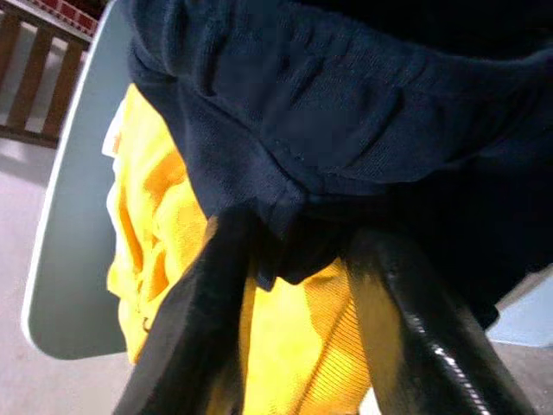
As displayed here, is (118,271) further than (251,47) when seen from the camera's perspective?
Yes

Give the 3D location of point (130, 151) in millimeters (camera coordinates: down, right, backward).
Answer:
(-37, -94, -223)

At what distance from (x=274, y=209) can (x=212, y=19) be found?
0.160ft

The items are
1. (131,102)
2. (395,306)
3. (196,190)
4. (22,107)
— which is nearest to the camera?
(395,306)

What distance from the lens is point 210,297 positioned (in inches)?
2.39

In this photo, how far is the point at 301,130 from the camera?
0.083 m

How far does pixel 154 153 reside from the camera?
200 mm

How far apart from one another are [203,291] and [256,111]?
0.045 metres

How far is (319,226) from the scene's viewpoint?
10.0cm

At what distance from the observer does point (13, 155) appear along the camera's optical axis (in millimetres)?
950

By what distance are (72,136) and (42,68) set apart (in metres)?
0.881

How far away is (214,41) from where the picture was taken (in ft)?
0.236

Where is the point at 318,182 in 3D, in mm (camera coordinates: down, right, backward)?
(-7, 11, -94)

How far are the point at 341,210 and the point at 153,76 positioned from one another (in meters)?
0.073

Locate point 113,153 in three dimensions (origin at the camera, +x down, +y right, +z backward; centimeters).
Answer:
(-4.0, -11.6, -24.8)

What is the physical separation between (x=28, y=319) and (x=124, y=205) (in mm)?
154

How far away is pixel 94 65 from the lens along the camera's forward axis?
0.357 metres

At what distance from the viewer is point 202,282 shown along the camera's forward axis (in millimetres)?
63

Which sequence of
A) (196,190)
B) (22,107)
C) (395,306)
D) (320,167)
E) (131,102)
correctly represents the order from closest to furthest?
(395,306), (320,167), (196,190), (131,102), (22,107)

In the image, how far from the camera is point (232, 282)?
0.214 feet

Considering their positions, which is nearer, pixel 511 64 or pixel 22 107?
pixel 511 64

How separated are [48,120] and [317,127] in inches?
43.72

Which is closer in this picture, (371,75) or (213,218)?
(371,75)
